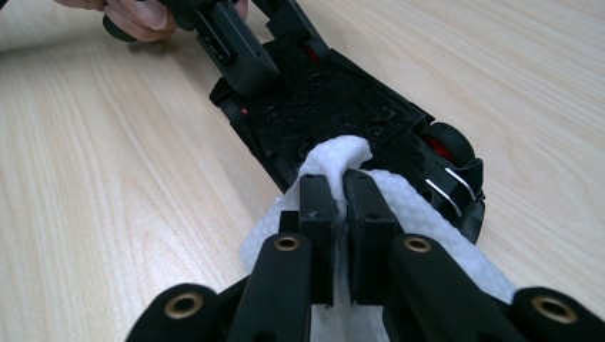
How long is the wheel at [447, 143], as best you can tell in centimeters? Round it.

2 centimetres

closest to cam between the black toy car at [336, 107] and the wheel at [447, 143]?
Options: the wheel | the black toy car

the wheel

